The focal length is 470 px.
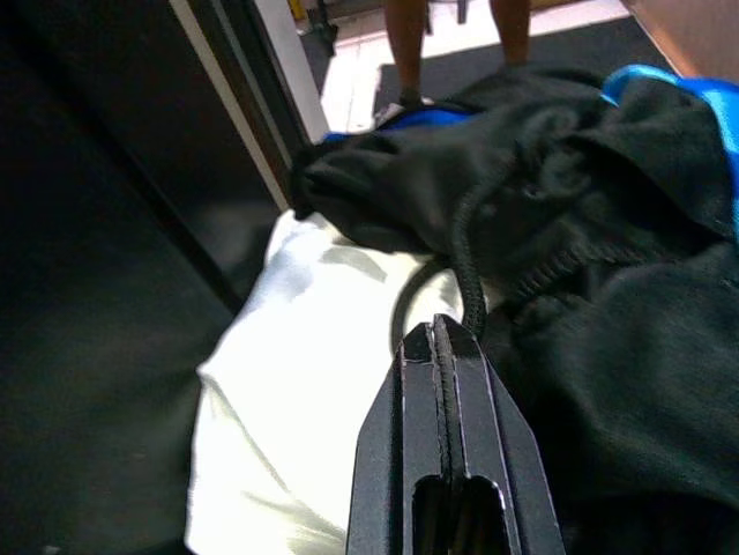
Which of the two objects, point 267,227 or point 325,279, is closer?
point 325,279

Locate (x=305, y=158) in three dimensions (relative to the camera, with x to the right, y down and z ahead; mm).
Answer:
(-33, -58, 222)

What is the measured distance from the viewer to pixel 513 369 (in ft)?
0.38

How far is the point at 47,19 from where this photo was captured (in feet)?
0.47

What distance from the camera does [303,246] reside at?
0.20m

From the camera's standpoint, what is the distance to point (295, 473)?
14.9cm

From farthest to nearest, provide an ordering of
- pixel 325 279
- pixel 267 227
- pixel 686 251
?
1. pixel 267 227
2. pixel 325 279
3. pixel 686 251

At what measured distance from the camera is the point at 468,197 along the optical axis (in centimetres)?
13.7

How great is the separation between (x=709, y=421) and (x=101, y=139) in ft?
0.61

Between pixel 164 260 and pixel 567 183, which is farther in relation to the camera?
pixel 164 260

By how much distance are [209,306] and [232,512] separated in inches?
3.39

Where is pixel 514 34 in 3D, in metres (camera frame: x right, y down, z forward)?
(0.347, -0.616, 1.165)

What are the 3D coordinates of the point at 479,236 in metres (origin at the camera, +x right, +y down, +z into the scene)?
(0.032, -0.014, 0.143)

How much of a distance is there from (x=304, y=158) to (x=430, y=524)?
0.18m

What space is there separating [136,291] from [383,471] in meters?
0.13

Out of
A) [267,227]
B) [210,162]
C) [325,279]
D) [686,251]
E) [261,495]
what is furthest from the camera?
[267,227]

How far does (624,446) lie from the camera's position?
0.09 meters

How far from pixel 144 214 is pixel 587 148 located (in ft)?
0.50

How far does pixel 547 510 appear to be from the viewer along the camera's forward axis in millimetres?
61

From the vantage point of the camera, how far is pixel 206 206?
21.8 cm

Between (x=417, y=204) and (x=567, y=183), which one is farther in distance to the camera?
(x=417, y=204)

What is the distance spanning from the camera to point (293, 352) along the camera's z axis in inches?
6.57

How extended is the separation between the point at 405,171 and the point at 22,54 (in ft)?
0.40
